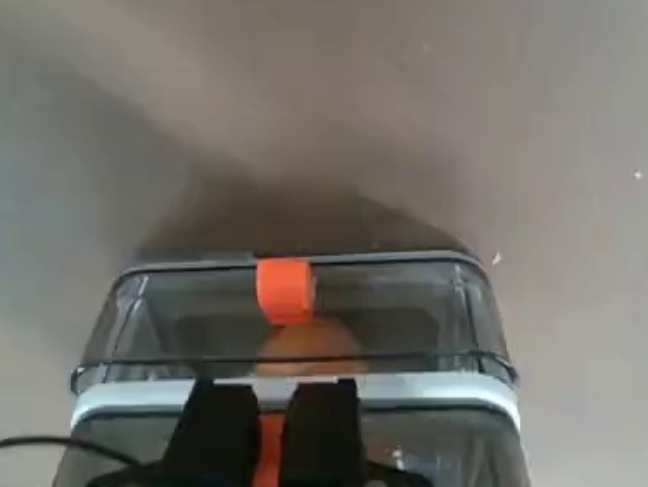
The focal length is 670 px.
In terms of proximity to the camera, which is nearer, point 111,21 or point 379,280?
point 111,21

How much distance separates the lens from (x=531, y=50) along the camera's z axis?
0.175 m

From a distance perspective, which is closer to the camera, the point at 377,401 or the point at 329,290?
the point at 377,401

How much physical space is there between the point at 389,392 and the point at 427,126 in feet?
0.247

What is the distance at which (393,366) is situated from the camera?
0.621 feet

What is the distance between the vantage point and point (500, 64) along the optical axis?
0.178 metres

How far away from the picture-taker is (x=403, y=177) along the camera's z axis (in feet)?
0.669

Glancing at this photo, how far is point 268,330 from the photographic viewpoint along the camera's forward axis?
0.665 feet

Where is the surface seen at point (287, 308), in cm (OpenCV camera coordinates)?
(-1.1, 1.9, 19.8)

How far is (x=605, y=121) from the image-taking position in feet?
0.617

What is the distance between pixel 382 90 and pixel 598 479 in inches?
9.01

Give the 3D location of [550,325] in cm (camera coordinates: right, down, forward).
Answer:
(8.2, 3.0, 24.6)

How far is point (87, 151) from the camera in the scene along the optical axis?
7.95 inches

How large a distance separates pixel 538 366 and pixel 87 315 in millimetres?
173

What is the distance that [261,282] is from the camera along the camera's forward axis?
0.636ft

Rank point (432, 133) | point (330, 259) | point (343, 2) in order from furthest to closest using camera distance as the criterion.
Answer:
point (330, 259) > point (432, 133) > point (343, 2)

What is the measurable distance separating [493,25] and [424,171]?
4.9 centimetres

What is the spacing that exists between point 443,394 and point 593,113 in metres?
0.089

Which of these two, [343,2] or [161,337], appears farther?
[161,337]

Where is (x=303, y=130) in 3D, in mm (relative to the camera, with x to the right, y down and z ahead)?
(-6, -33, 194)

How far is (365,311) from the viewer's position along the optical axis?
205 mm

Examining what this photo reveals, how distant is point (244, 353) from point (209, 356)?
0.033 feet

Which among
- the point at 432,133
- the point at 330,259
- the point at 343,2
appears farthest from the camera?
the point at 330,259
